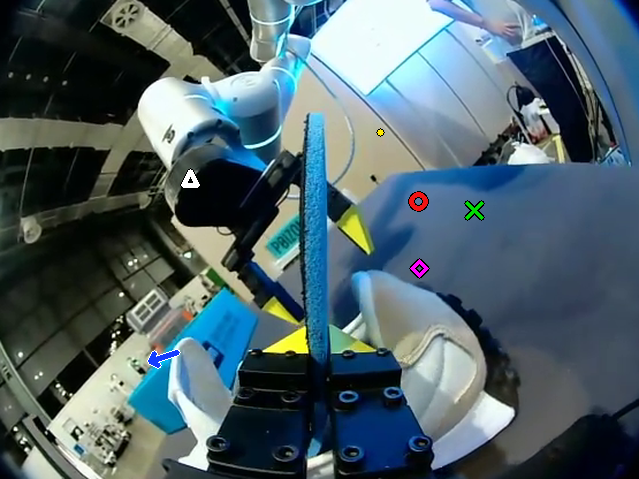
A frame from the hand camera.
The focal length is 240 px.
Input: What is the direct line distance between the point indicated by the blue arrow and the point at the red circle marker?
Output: 9252 millimetres.
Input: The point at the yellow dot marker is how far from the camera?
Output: 1855 millimetres.
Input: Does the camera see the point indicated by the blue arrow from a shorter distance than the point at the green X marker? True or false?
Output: False.
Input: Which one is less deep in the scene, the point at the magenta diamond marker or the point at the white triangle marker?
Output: The point at the white triangle marker.
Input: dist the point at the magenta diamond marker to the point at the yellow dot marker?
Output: 1857 millimetres.
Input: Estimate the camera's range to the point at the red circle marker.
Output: 472 millimetres.
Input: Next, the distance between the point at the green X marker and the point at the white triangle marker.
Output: 329 millimetres.
